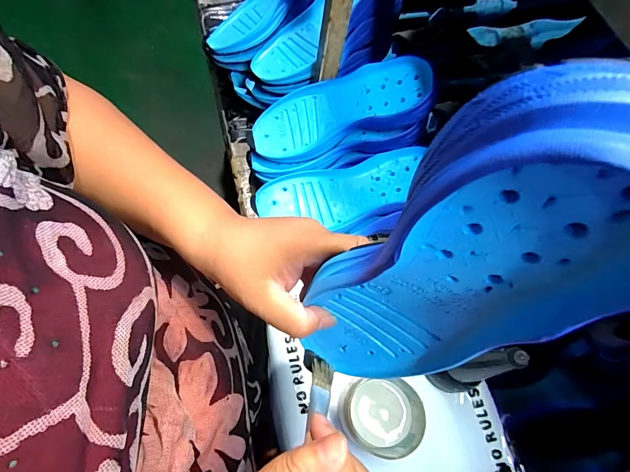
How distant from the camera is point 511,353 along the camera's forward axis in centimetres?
32.7

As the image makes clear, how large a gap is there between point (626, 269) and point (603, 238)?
11 mm

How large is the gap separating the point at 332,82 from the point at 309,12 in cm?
13.7

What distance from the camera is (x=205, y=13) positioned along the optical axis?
2.149ft

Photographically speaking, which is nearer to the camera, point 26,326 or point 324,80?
point 26,326

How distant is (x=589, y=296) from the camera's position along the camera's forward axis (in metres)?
0.130

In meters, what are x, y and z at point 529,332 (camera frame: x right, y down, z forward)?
(0.083, 0.038, 0.149)

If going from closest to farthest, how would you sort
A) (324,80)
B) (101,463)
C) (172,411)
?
(101,463) < (172,411) < (324,80)

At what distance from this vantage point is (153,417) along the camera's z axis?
0.228 meters

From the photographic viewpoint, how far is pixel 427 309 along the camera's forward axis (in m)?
0.199

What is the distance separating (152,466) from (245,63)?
52.8 centimetres

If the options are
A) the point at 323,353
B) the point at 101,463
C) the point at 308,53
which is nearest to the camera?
the point at 101,463

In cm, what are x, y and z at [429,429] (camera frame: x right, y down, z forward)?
(13.2, 22.8, 42.9)

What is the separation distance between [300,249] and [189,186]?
0.116m

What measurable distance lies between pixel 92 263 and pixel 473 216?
179 mm

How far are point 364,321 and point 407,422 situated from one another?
21.8 cm

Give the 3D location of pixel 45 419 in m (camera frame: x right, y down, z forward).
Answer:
(-0.114, 0.077, 0.138)

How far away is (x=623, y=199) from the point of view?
0.110 m

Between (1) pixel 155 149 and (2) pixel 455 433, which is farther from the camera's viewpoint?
(2) pixel 455 433

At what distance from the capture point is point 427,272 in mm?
172

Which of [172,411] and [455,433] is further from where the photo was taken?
[455,433]

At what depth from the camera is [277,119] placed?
0.499 meters

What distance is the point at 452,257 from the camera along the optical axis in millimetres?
156
